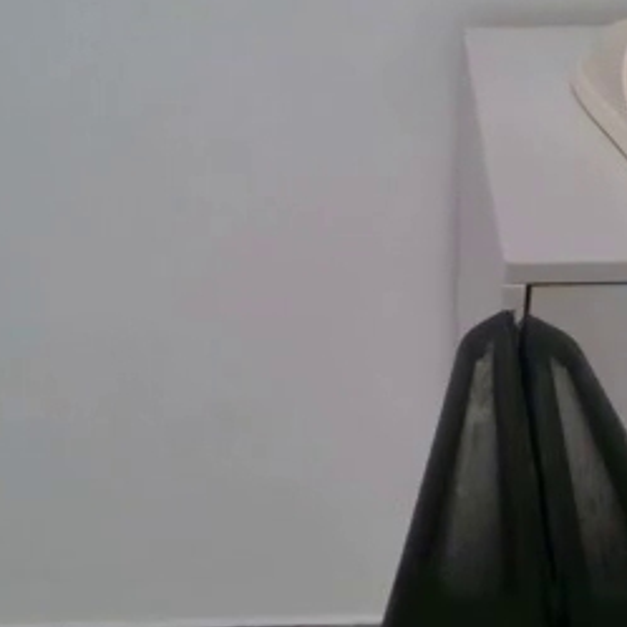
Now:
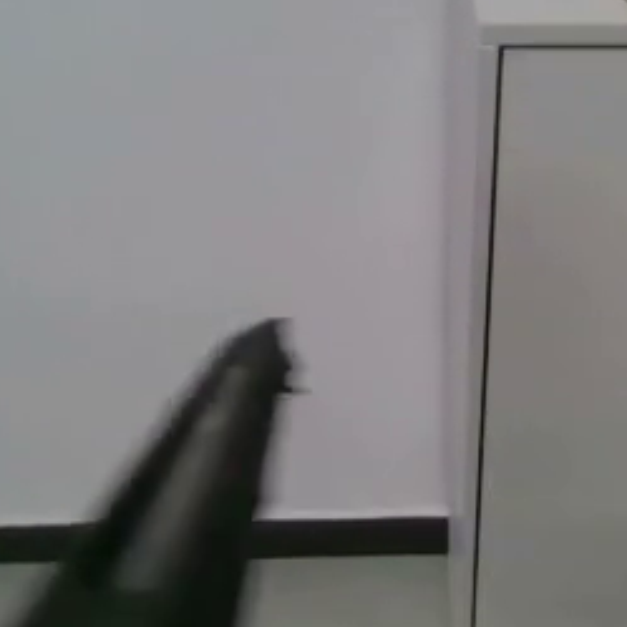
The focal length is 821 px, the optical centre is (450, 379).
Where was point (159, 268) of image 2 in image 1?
[144, 392]
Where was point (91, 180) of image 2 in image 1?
[69, 307]
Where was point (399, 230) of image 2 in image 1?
[403, 355]
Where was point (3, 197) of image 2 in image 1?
out of view
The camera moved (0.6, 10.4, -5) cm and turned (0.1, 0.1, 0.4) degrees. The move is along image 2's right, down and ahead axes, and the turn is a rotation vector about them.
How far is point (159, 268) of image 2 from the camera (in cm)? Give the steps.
In image 1: (144, 392)
Lens distortion: small
With the camera's turn undone = (144, 392) rotated by (-0.1, -0.1, -0.4) degrees = (142, 396)
Shift in y = 396 - 268 = 128 px
Pixels from centre = 396 - 379 = 17 px
Depth = (focal length × move down - pixels from centre × move ahead) / shift = (821 × 10.4 - 17 × (-5)) / 128 = (8538.4 - (-85)) / 128 = 8623.4 / 128 = 67.4 cm
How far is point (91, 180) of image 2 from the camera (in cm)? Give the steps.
In image 1: (69, 307)
Lens distortion: small
With the camera's turn undone = (69, 307) rotated by (-0.1, -0.1, -0.4) degrees = (67, 311)
Shift in y = 311 - 180 = 131 px
Pixels from centre = 311 - 379 = -68 px
Depth = (focal length × move down - pixels from centre × move ahead) / shift = (821 × 10.4 - (-68) × (-5)) / 131 = (8538.4 - 340) / 131 = 8198.4 / 131 = 62.6 cm
